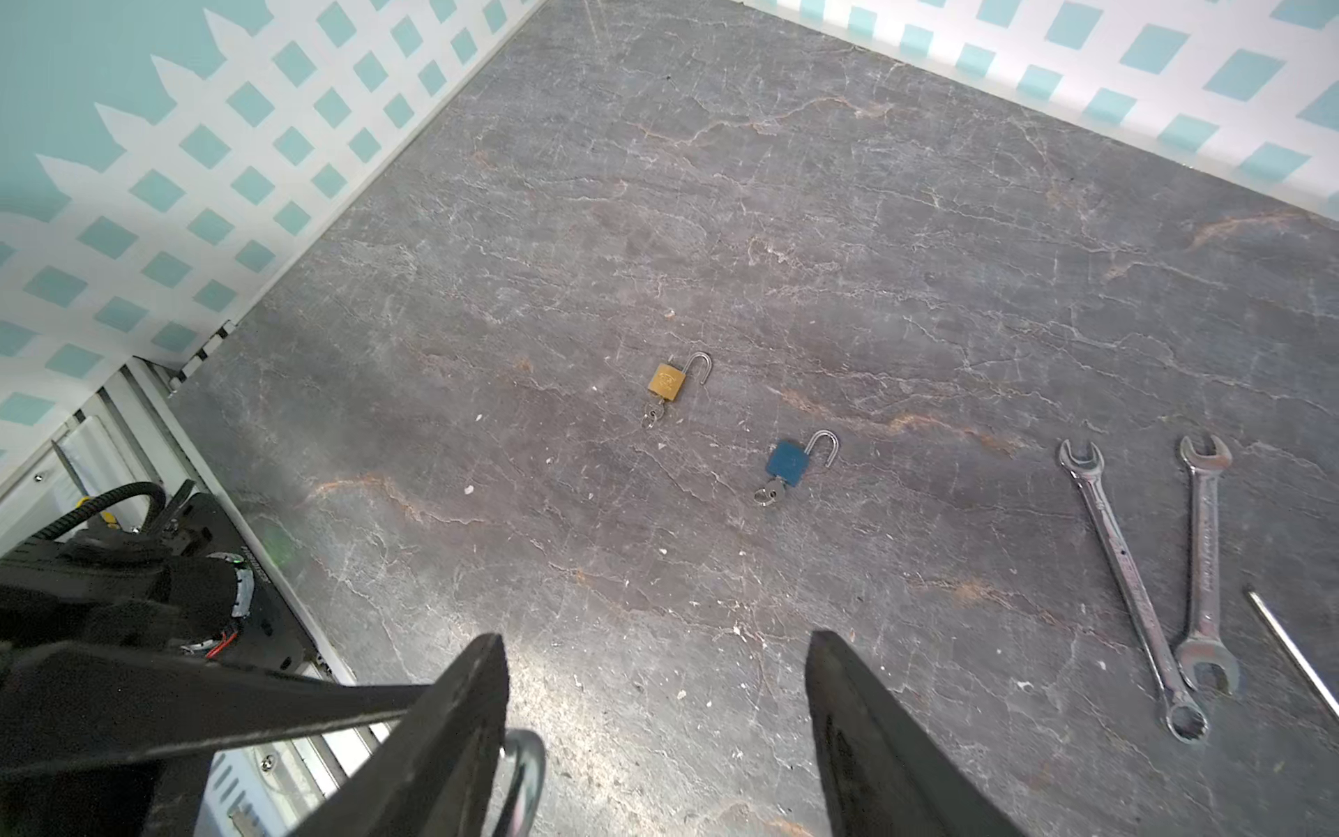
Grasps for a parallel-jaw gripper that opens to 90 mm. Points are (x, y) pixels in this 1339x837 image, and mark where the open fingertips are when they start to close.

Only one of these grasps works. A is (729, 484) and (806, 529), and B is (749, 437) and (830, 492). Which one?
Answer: B

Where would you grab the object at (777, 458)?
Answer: [[763, 442], [818, 478]]

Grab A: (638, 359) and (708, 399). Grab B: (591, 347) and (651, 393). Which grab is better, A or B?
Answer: A

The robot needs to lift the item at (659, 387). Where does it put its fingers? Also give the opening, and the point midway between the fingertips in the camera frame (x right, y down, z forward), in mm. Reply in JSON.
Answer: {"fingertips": [[630, 371], [709, 401]], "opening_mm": 72, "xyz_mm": [8, -12, 391]}

